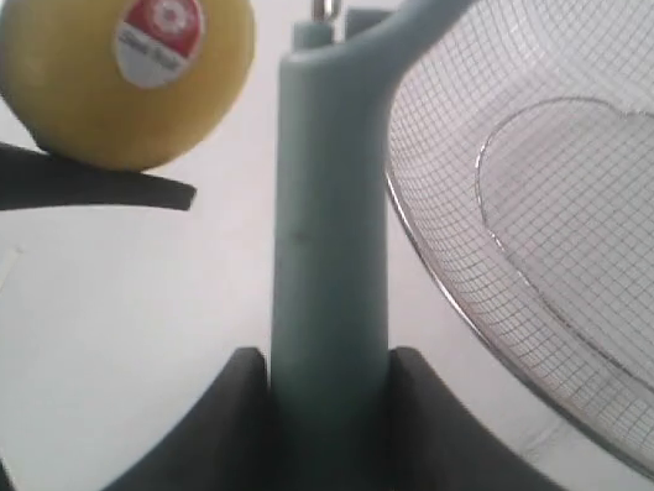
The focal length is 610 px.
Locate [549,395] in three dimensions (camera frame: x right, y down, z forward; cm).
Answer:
(9.0, 6.0, 25.0)

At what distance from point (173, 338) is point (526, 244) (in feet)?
0.705

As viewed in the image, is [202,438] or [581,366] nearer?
[202,438]

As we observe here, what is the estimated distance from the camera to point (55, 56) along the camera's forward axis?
0.423 ft

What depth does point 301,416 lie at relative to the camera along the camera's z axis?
0.103m

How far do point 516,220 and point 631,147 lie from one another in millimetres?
75

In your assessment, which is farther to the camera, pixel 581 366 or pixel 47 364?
pixel 47 364

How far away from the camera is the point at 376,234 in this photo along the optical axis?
0.351 feet

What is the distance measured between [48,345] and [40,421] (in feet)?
0.156

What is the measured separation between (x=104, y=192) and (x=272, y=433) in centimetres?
7.7

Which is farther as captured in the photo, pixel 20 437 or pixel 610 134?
pixel 20 437

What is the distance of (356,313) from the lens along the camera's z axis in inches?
4.09

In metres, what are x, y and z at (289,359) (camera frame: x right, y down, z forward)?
(-0.006, 0.019, 0.105)

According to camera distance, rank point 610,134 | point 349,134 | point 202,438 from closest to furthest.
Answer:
point 202,438, point 349,134, point 610,134

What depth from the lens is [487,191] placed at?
1.159ft

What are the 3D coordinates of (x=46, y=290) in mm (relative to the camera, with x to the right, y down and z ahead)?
(-192, 30, 419)

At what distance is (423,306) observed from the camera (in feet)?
1.111

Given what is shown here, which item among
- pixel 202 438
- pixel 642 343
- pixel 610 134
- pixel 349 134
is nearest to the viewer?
pixel 202 438

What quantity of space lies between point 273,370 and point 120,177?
72mm

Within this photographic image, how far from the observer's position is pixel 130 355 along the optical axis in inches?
14.99

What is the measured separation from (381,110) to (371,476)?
63 mm

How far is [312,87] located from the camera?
104mm

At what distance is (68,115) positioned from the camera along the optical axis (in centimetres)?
13.4
